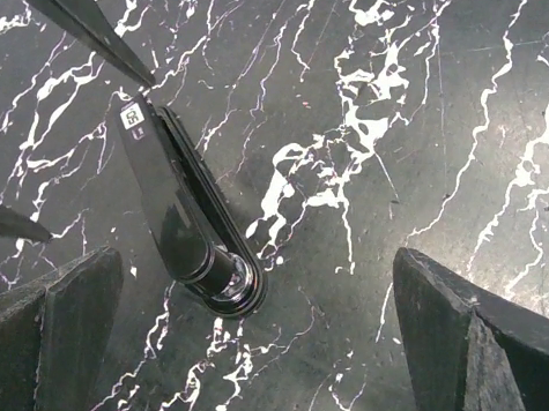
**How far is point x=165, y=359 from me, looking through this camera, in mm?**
about 300mm

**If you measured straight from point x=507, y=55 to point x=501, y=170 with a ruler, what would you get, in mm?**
about 72mm

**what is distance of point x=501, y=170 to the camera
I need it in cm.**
about 27.4cm

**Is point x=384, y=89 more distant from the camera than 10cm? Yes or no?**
yes

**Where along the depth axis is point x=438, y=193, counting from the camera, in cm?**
about 28.0cm

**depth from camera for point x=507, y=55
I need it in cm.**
about 29.2cm

